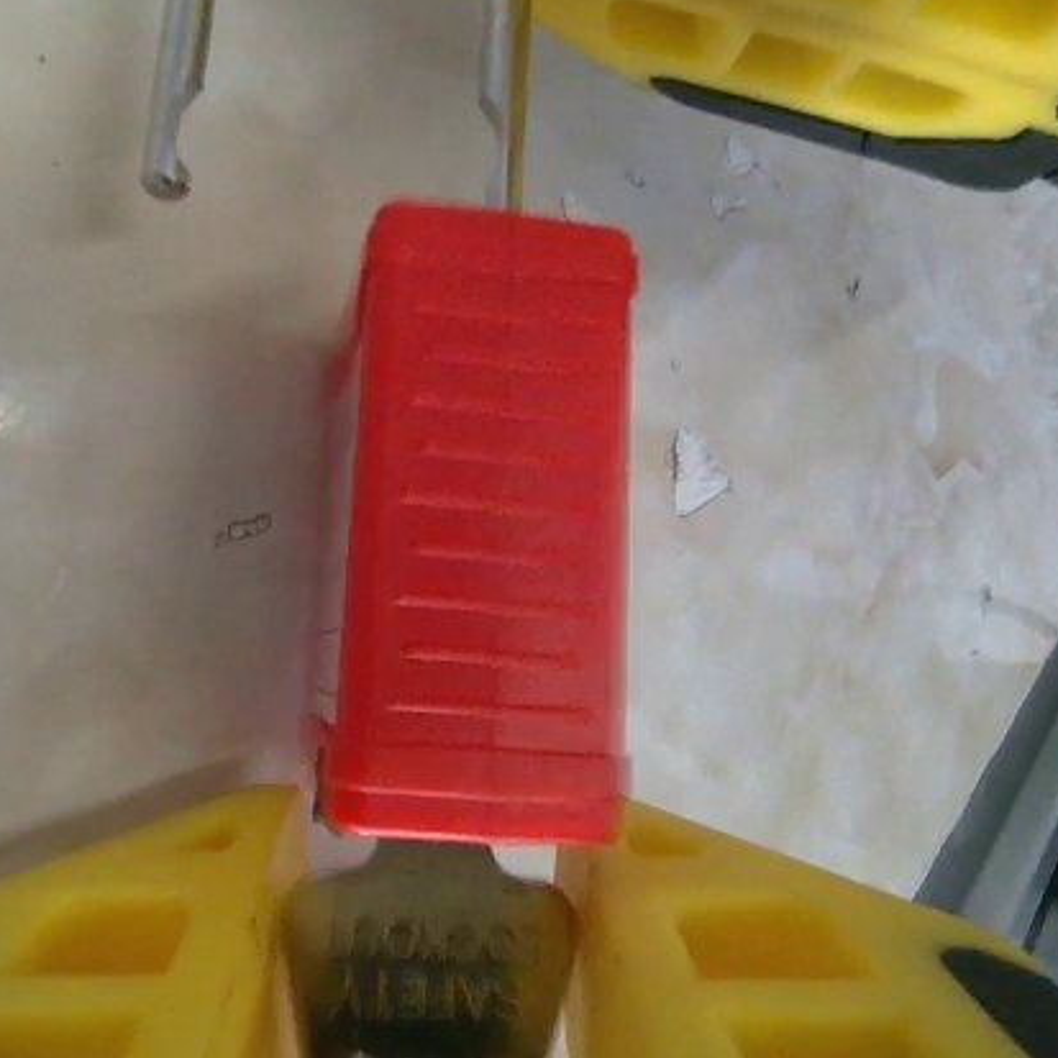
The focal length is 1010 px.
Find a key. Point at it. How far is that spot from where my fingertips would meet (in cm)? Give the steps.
Where the fingertips would meet: at (432, 839), depth: about 9.4 cm
Key: at (429, 977), depth: about 7.6 cm
Forward = object depth - fingertip depth = 7.6 - 9.4 = -1.8 cm
Right of the fingertips: about 0.0 cm
Down from the fingertips: about 0.4 cm
Total distance = sqrt(forward^2 + right^2 + down^2) = sqrt((-1.8)^2 + 0.0^2 + 0.4^2) = 1.8 cm
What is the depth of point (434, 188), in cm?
12.1
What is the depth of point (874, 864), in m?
0.184
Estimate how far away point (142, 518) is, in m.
0.093
